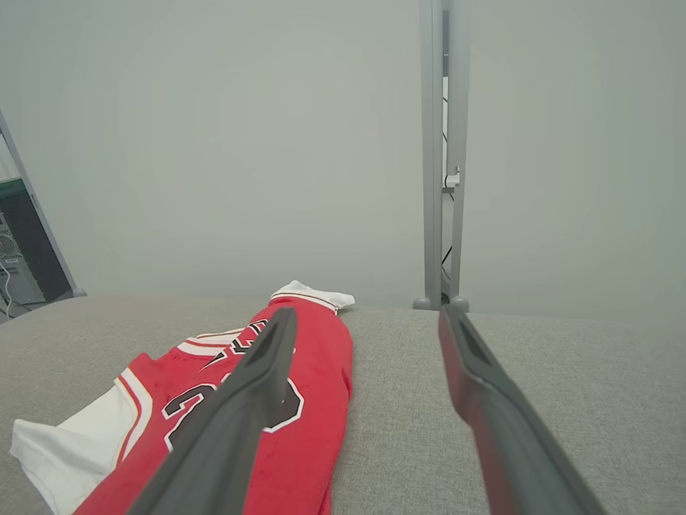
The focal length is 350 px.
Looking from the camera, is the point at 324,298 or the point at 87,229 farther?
the point at 87,229

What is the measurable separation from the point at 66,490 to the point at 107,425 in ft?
0.181

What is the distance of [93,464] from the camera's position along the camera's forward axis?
0.853 feet

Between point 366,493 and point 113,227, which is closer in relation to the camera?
point 366,493

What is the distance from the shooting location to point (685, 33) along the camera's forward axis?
0.449m

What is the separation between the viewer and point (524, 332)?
37.8 centimetres

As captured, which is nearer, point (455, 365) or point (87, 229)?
point (455, 365)

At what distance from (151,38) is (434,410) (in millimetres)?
787

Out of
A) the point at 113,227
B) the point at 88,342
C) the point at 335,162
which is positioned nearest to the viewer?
the point at 88,342

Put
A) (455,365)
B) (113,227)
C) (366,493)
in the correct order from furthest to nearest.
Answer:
(113,227) → (366,493) → (455,365)

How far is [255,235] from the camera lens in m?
0.781

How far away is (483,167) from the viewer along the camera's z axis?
61.0cm

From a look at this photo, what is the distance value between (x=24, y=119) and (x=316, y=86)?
707 mm

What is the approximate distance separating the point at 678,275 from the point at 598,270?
0.421ft

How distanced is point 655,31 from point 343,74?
0.470 m

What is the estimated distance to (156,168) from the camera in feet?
2.554

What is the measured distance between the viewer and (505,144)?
586 mm

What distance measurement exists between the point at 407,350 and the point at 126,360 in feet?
0.986

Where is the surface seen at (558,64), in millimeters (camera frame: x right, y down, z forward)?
(331, -297, 518)

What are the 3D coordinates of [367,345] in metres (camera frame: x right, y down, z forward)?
(0.026, 0.093, 0.374)

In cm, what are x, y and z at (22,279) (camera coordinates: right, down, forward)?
(-117.4, 8.0, 131.7)

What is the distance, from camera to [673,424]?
241 mm

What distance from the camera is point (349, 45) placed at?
59.1 cm
